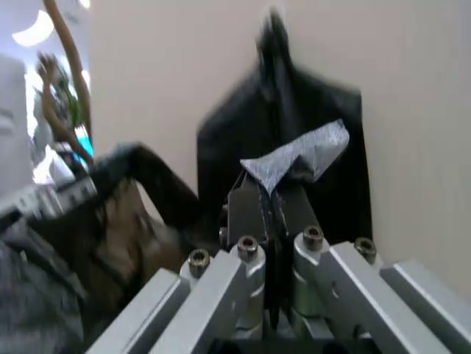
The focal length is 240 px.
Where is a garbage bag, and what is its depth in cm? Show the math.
Position in the image: (280, 102)
Opposite edges: (197, 133), (361, 125)
Size in the image = sqrt((361 - 197)^2 + (133 - 125)^2) = 164 px
Real size ≈ 30.4 cm
Depth = focal length * real size / size in the image = 240 * 30.4 / 164 = 44.5 cm
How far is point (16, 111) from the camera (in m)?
1.057
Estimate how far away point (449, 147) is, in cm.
38.4
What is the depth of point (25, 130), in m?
1.083
